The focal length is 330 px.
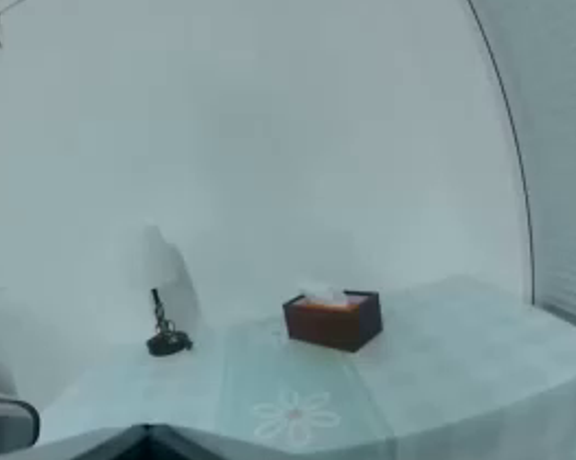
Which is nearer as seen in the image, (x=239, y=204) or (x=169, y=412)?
(x=169, y=412)

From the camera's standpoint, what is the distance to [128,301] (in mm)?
984

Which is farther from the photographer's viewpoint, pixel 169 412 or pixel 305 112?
pixel 305 112

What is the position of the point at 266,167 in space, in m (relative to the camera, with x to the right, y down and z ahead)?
(-0.060, -0.185, 1.002)

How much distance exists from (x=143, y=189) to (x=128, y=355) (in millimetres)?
534

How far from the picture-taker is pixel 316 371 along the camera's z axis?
0.689 m

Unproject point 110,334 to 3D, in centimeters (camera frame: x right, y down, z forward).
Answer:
(-58.9, 36.4, 98.5)

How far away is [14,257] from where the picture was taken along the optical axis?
0.925 meters

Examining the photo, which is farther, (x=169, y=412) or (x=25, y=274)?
(x=25, y=274)

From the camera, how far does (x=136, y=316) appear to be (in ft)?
3.249

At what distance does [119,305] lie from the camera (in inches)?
38.68

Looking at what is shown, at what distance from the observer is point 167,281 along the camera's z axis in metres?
0.859

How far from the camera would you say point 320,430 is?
50.6cm

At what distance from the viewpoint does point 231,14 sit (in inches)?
37.71

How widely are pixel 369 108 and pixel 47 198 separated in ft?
3.557

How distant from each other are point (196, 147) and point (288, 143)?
0.897ft

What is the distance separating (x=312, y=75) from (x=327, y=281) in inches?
24.06

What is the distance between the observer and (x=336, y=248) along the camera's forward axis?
3.417 feet

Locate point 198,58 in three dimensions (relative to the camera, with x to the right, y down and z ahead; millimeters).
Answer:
(-243, -539, 956)

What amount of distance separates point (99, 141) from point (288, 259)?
0.712m

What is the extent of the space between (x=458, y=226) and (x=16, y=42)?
5.403 ft
